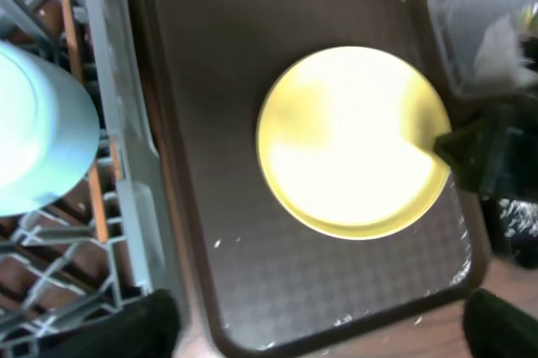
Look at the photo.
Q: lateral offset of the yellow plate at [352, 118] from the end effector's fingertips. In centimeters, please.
Close to 3.7 cm to the right.
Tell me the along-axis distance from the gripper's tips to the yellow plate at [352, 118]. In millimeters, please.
About 280 mm.
